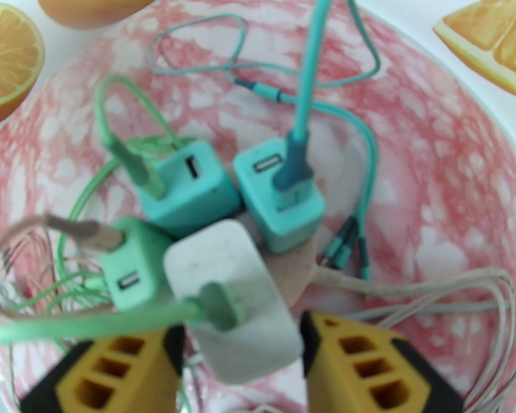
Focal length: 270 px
### Would swinging the camera left bring the green plug at (133, 267) closer to the middle of the image? Answer in JSON.
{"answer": "yes"}

### Would the green plug at (133, 267) be right of centre in a horizontally flipped copy of this image? Answer in JSON.
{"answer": "yes"}

